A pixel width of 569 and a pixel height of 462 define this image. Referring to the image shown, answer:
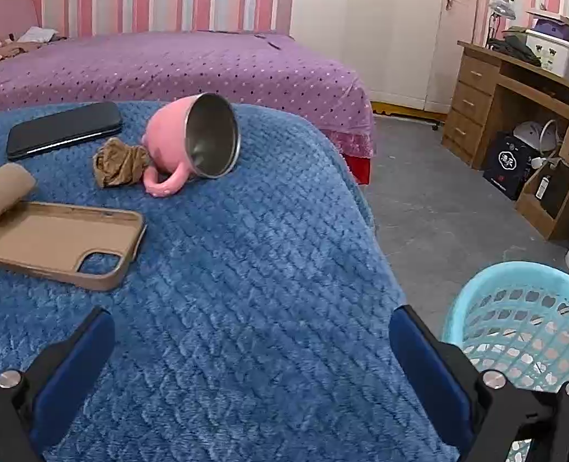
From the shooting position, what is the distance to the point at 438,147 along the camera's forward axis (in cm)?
203.7

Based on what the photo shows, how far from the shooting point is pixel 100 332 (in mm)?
92

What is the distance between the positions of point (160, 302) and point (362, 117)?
3.191ft

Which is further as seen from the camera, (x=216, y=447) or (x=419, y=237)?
(x=419, y=237)

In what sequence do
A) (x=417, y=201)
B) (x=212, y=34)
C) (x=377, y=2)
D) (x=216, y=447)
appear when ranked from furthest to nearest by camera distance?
(x=377, y=2)
(x=212, y=34)
(x=417, y=201)
(x=216, y=447)

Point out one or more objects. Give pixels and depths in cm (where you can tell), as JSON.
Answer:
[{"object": "black phone", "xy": [65, 128], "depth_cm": 32.9}, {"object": "light blue mesh basket", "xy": [546, 344]}, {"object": "tan phone case", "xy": [51, 244], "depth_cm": 20.1}, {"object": "tipped pink mug", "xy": [194, 139]}]

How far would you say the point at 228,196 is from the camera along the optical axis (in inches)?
10.64

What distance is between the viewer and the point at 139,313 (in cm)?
17.2

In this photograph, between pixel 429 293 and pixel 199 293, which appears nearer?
pixel 199 293

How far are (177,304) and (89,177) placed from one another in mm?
182

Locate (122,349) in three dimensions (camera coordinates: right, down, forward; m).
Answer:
(-0.081, 0.062, 0.152)

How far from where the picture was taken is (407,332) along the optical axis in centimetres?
9.8

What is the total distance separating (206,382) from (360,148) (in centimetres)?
100.6

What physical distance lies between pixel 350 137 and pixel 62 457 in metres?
1.07

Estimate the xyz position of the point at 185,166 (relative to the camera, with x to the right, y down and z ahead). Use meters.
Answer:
(-0.081, -0.053, 0.268)

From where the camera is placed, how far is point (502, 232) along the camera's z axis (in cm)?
127.6

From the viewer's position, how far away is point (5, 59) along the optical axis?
46.71 inches

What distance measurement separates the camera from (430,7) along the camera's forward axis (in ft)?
6.59
